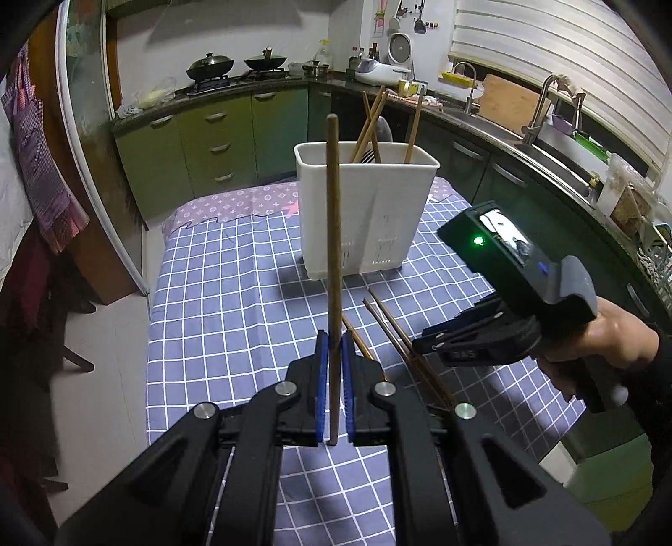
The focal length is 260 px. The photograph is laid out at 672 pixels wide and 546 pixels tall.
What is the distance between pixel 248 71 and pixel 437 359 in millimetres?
2187

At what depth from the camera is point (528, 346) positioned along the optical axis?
121 millimetres

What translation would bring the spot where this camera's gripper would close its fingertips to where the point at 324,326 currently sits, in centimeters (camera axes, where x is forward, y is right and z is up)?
(15.5, -0.9, -2.2)

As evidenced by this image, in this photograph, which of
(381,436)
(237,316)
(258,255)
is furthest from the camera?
(258,255)

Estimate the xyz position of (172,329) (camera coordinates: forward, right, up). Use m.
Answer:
(0.264, -0.194, -0.065)

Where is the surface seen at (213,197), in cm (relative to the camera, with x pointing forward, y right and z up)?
(45.1, -23.2, 15.3)

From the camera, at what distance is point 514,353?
0.414ft

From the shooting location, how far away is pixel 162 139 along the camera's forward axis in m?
1.111

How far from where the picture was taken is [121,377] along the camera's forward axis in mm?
809

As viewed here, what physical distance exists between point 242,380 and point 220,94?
5.155 ft

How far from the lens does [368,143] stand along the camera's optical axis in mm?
254

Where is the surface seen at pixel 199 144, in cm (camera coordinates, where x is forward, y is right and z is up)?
(128.3, -81.9, 80.3)

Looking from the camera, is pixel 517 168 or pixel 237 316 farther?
pixel 517 168

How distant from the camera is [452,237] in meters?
0.157

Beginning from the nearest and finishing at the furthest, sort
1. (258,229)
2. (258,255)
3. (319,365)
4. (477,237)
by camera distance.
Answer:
1. (319,365)
2. (477,237)
3. (258,255)
4. (258,229)

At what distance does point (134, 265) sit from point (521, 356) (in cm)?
141.0

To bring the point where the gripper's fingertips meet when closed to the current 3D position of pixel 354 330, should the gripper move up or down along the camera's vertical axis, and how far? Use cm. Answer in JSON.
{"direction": "down", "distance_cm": 2.5}

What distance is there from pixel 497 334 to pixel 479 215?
81 mm

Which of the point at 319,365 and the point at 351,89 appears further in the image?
the point at 351,89

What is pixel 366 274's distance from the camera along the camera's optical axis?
1.113 ft

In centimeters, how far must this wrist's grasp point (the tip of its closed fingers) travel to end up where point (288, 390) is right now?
5.7

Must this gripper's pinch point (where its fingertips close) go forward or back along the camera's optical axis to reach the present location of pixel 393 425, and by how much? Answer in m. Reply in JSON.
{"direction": "back", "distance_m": 0.068}

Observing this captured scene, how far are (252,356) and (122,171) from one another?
1.627 m

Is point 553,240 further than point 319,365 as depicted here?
Yes

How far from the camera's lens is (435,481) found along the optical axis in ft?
0.134

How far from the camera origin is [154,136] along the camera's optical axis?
1.065m

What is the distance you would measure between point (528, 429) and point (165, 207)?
1.949 metres
